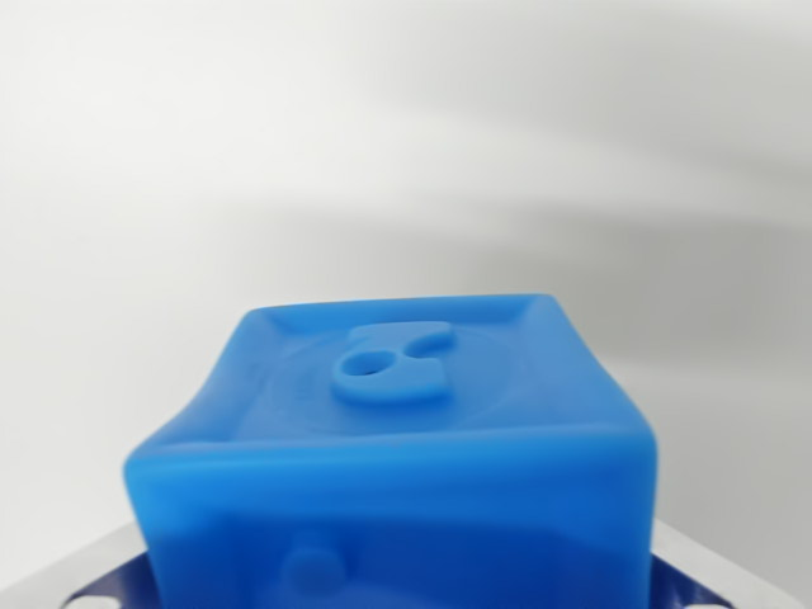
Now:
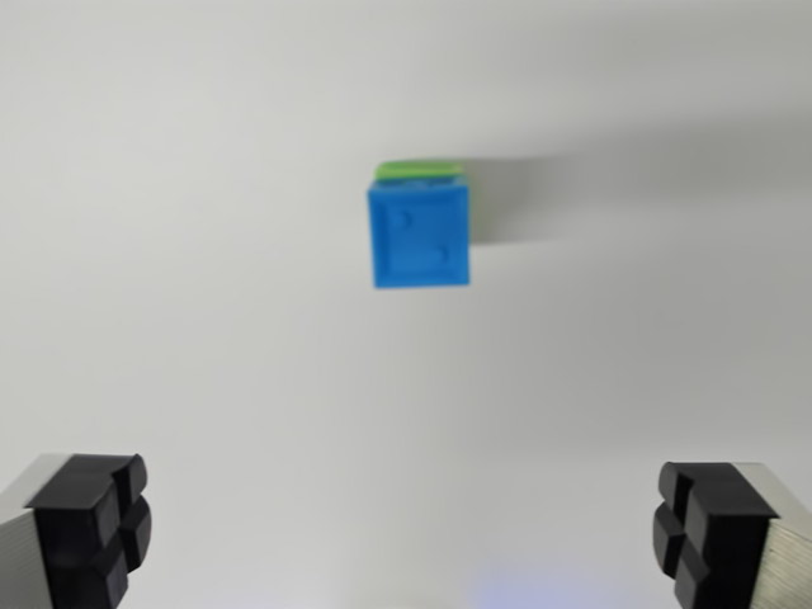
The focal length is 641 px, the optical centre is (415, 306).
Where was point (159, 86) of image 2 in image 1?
[98, 123]
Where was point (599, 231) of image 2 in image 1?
[713, 524]
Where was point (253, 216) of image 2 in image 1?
[198, 361]
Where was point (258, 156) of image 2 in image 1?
[233, 277]
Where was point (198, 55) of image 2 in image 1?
[180, 94]
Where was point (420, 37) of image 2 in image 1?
[549, 178]
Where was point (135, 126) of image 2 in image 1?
[39, 172]
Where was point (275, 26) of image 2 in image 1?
[324, 89]
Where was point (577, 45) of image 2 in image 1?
[782, 263]
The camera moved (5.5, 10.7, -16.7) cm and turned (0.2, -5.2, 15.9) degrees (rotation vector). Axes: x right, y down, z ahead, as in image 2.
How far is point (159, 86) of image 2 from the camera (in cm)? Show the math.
Match in image 1: (98, 123)
Lens distortion: small
Without the rotation = (98, 123) rotated by (-0.2, 5.2, -15.9) degrees = (132, 215)
Parallax in y = 215 - 86 = 129 px
Pixels from centre = 215 - 306 = -91 px
Depth = (focal length * move down - pixels from centre * move ahead) / parallax = (641 * 10.7 - (-91) * (-16.7)) / 129 = (6858.7 - 1519.7) / 129 = 5339 / 129 = 41.4 cm
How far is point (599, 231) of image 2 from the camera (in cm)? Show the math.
Match in image 1: (713, 524)
Lens distortion: small
Without the rotation = (713, 524) rotated by (-0.2, 5.2, -15.9) degrees = (839, 435)
Parallax in x = 839 - 599 = 240 px
Pixels from centre = 839 - 415 = 424 px
Depth = (focal length * move right - pixels from centre * move ahead) / parallax = (641 * 5.5 - 424 * (-16.7)) / 240 = (3525.5 - (-7080.8)) / 240 = 10606.3 / 240 = 44.2 cm
